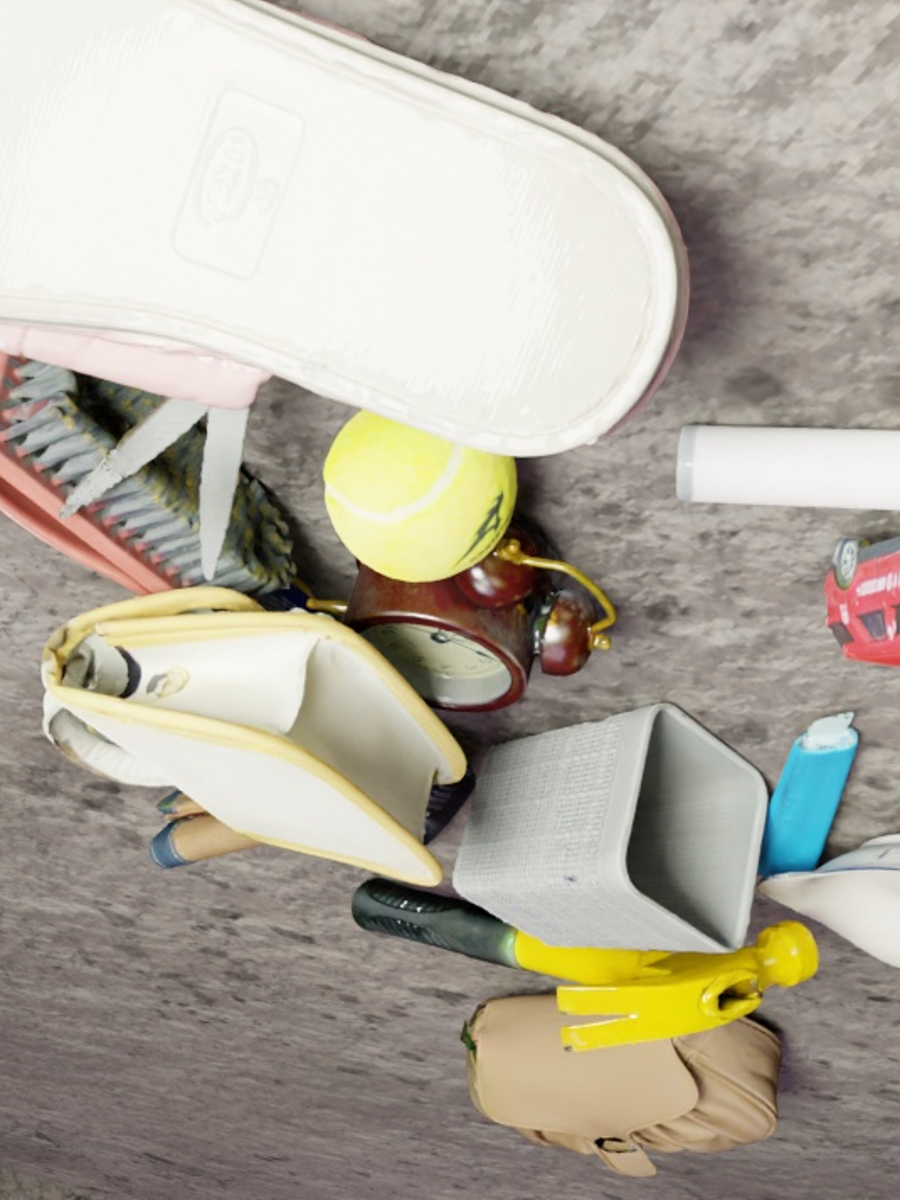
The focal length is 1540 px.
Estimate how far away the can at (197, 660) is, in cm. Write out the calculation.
Opposite edges: (73, 646), (304, 696)
Real span parallel to the image plane ≈ 10.7 cm
Span in pixels = √((304 - 73)² + (696 - 646)²) = 236 px
Distance = focal length · real span / span in pixels = 1540 · 10.7 / 236 = 69.8 cm
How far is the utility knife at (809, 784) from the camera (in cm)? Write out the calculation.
Opposite edges: (833, 714), (782, 873)
Real span parallel to the image plane ≈ 7.7 cm
Span in pixels = √((833 - 782)² + (873 - 714)²) = 167 px
Distance = focal length · real span / span in pixels = 1540 · 7.7 / 167 = 71.0 cm
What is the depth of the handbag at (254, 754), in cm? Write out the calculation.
Opposite edges: (42, 658), (465, 775)
Real span parallel to the image plane ≈ 17.5 cm
Span in pixels = √((465 - 42)² + (775 - 658)²) = 439 px
Distance = focal length · real span / span in pixels = 1540 · 17.5 / 439 = 61.4 cm
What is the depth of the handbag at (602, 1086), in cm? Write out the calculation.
Opposite edges: (466, 1071), (776, 1108)
Real span parallel to the image plane ≈ 20.6 cm
Span in pixels = √((776 - 466)² + (1108 - 1071)²) = 312 px
Distance = focal length · real span / span in pixels = 1540 · 20.6 / 312 = 101.7 cm
